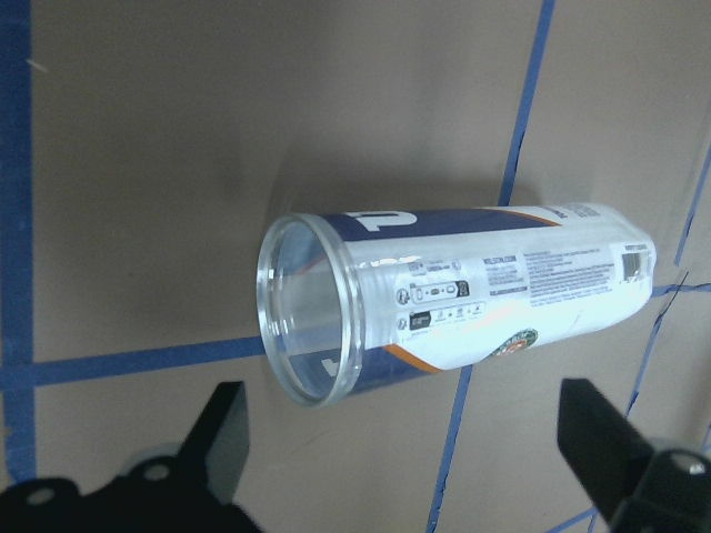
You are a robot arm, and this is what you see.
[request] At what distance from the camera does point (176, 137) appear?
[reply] 19.3 centimetres
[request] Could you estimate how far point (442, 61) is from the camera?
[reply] 25.0 centimetres
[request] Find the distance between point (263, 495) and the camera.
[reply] 27.1 centimetres
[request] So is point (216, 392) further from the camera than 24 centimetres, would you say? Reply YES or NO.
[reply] NO
